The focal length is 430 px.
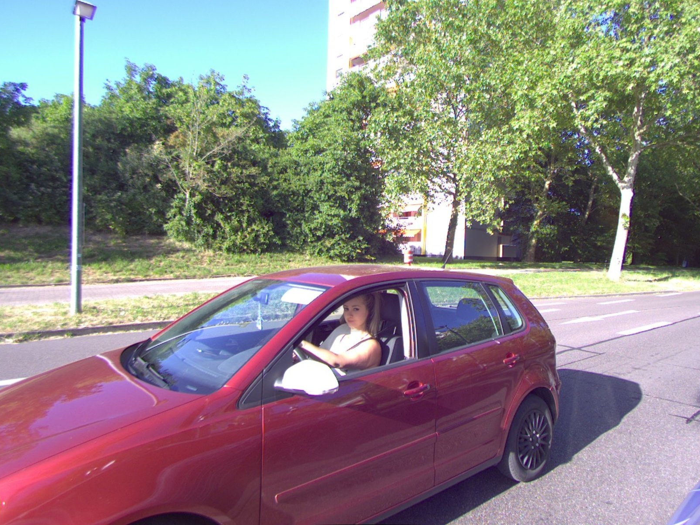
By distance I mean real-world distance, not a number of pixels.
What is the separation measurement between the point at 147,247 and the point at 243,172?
5.21 meters

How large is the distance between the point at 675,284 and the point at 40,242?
29521 millimetres

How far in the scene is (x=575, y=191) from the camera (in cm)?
3846

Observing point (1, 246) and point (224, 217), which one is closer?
point (1, 246)

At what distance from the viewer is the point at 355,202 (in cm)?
2270

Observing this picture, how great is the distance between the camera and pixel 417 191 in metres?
21.3

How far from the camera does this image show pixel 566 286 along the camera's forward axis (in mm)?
18015

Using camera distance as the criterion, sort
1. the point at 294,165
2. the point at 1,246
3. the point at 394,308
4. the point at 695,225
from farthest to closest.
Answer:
the point at 695,225, the point at 294,165, the point at 1,246, the point at 394,308

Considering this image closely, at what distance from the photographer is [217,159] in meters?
19.2

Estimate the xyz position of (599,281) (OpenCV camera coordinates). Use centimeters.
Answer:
(1185, 87, 2009)

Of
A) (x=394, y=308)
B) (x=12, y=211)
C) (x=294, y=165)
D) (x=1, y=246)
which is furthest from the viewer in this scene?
(x=294, y=165)

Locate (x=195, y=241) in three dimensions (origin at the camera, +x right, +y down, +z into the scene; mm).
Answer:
(-6743, -898, 19328)

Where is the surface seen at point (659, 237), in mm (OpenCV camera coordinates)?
(36142, -2791, 48944)

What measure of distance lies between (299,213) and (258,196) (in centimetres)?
223

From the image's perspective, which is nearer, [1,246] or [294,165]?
[1,246]

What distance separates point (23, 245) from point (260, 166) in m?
10.8

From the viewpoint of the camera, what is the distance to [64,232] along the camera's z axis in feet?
59.8

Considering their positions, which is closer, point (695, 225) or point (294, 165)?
point (294, 165)

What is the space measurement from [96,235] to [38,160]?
424 cm

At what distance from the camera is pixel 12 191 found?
58.9 feet

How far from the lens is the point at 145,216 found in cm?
1977

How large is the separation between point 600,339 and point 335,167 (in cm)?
1676

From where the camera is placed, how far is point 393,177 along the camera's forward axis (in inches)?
836
